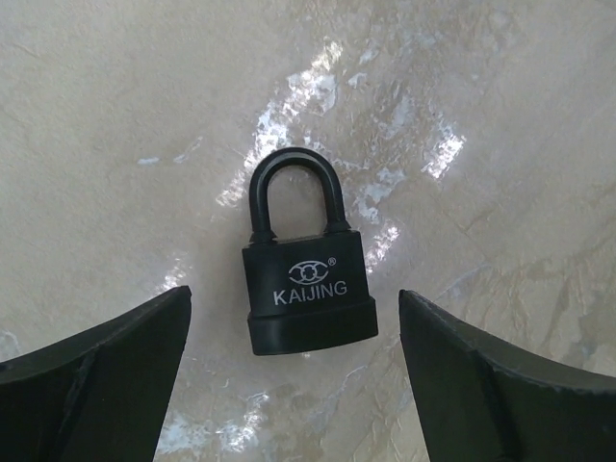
the padlock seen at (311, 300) lateral offset from jaws - 0.7 cm right.
